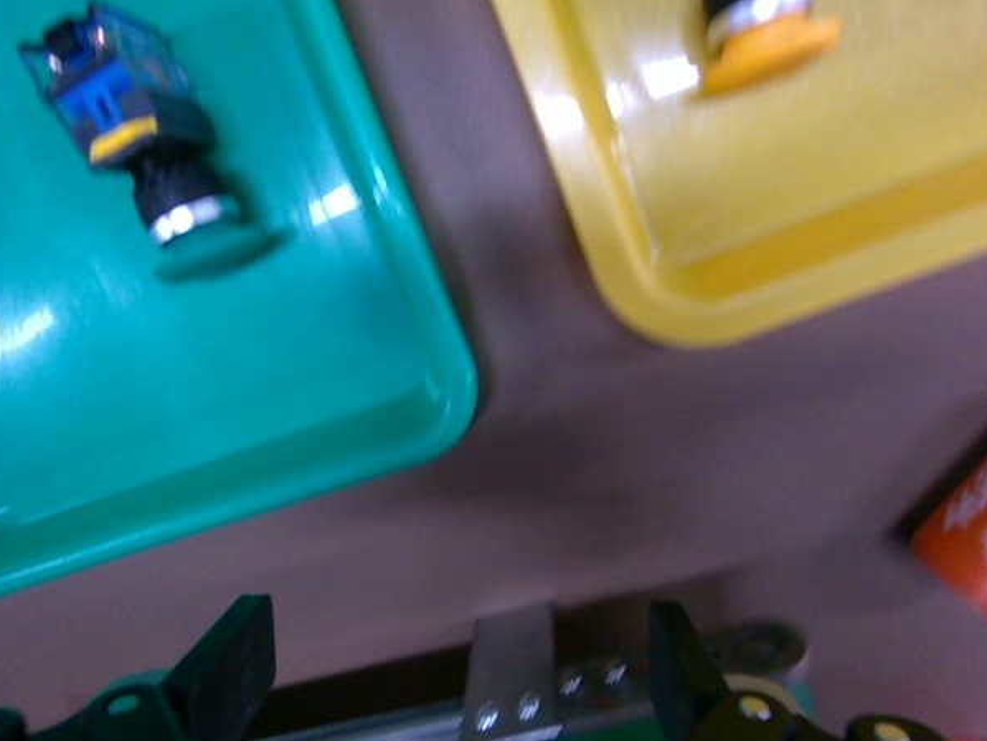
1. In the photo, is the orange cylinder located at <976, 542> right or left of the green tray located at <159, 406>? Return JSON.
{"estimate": "right"}
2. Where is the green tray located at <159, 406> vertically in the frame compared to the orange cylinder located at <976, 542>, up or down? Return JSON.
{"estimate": "up"}
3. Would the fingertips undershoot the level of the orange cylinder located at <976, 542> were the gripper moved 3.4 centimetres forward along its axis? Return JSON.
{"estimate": true}
